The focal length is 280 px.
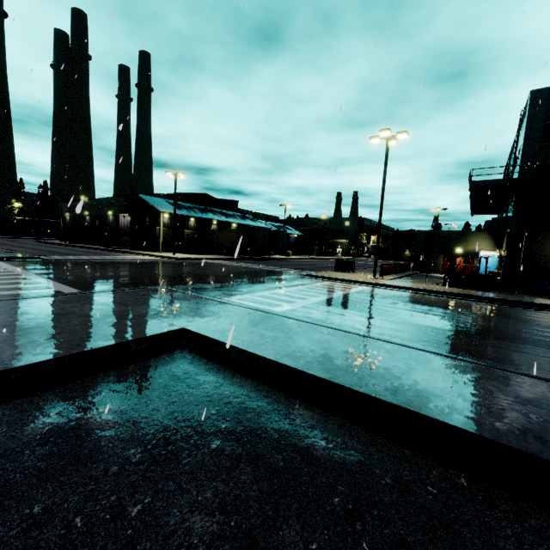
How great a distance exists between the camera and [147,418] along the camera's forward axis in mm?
3682

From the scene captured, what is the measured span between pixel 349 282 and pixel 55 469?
17.4 metres

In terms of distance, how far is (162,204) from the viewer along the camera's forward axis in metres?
39.2

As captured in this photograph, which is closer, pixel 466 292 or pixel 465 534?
pixel 465 534

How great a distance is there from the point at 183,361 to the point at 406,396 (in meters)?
4.01

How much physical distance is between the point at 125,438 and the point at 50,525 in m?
1.03

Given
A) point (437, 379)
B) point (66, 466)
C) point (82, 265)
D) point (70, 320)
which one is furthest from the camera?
point (82, 265)

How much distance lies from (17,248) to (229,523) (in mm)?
40916

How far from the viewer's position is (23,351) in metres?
4.38

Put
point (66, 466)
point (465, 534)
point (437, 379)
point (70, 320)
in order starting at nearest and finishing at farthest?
point (465, 534) < point (66, 466) < point (437, 379) < point (70, 320)

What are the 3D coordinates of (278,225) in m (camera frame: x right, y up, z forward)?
(0.82, 13.49, 75.06)

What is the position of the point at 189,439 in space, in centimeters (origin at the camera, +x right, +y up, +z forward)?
(-104, -200, 333)

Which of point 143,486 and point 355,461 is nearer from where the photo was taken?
point 143,486

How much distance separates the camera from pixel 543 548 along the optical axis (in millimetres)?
2326

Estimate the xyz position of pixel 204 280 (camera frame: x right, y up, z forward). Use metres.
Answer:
(-4.00, -0.31, 15.50)

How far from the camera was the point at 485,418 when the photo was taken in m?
3.35

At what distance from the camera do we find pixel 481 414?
11.3ft

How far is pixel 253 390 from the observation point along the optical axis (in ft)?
14.9

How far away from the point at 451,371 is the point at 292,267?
24.9m

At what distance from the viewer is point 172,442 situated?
327 cm

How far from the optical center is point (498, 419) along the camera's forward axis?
3354 millimetres

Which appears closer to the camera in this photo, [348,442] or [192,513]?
[192,513]

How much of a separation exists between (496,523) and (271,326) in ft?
15.4
